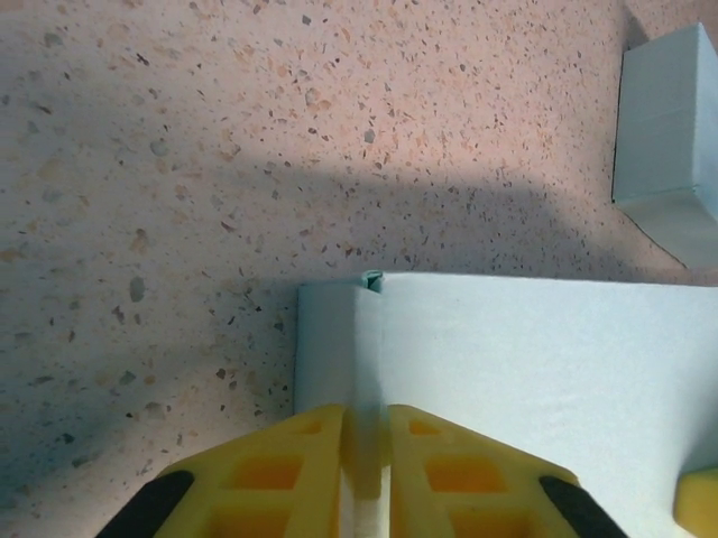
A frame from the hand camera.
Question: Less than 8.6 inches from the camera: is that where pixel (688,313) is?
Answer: yes

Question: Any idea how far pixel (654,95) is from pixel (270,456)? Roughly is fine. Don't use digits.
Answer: twelve inches

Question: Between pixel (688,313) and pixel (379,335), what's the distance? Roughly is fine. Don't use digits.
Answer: five inches

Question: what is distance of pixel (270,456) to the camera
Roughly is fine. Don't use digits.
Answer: three inches

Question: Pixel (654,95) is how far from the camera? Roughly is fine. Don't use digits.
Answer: ten inches

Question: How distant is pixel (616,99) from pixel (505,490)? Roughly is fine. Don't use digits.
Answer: eleven inches

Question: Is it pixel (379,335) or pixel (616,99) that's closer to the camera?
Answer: pixel (379,335)

